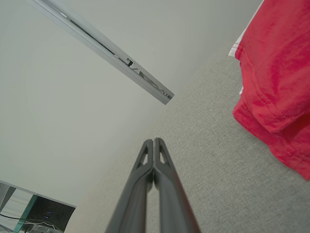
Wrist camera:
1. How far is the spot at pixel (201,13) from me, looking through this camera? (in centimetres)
Roughly 56.2 cm from the viewpoint.
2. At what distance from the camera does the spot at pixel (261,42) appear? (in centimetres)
I'd estimate 16.2 cm.
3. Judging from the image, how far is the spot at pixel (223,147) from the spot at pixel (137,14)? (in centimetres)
Around 52.7 cm, point to point.
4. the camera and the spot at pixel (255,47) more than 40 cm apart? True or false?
false
